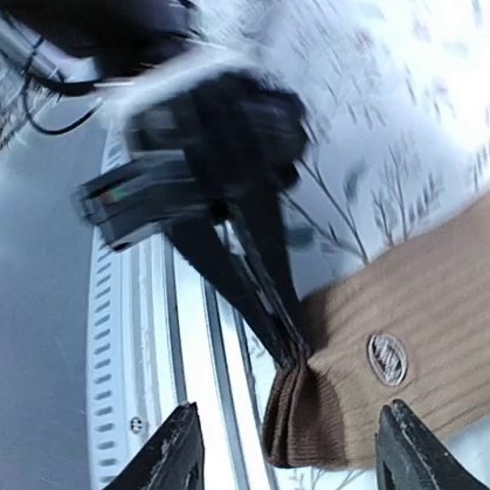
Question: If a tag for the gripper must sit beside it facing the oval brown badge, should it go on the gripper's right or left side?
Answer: right

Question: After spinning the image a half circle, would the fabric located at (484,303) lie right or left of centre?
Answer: left

